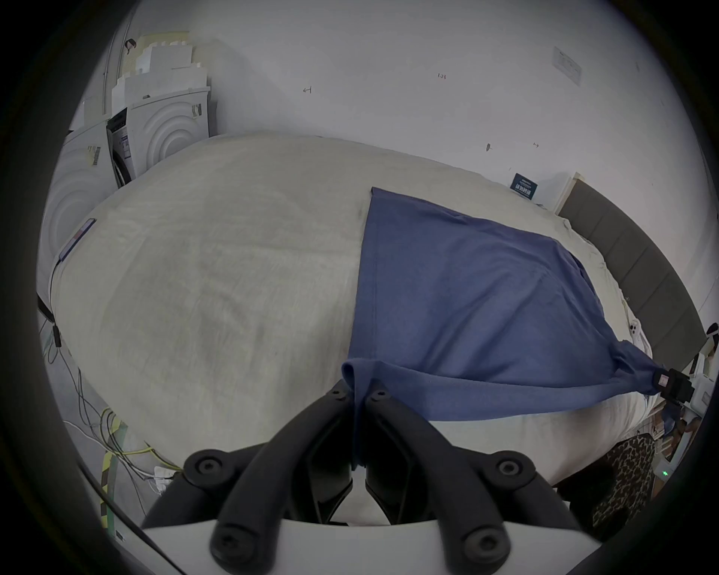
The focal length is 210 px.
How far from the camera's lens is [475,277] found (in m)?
0.266

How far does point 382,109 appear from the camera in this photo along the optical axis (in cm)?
80.4

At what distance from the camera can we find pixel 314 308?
209 mm

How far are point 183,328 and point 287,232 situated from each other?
0.607 ft

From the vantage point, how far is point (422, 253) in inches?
11.14

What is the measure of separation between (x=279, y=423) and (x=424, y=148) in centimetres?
120.7

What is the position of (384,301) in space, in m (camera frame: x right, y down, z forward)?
(0.026, 0.014, 0.226)

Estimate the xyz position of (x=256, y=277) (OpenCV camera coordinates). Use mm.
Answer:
(-117, -12, 221)

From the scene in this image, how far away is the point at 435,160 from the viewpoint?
948mm

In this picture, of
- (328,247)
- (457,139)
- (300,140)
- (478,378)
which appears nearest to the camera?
(478,378)

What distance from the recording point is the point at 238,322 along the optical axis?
0.594 ft

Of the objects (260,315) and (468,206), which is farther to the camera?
(468,206)

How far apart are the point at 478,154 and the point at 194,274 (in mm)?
1269

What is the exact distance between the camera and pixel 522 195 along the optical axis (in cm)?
94.5

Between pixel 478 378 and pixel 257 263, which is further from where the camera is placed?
pixel 257 263

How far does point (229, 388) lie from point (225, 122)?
4.991 ft

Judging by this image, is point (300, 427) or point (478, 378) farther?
point (478, 378)

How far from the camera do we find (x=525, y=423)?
15.3 cm

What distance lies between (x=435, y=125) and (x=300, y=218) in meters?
0.991

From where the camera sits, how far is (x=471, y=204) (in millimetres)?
504

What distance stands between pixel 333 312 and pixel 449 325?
0.402 feet

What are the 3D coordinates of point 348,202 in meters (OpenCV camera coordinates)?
(-0.022, -0.156, 0.365)

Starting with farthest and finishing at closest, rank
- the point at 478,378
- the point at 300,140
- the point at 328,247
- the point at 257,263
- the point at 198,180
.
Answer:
1. the point at 300,140
2. the point at 198,180
3. the point at 328,247
4. the point at 257,263
5. the point at 478,378
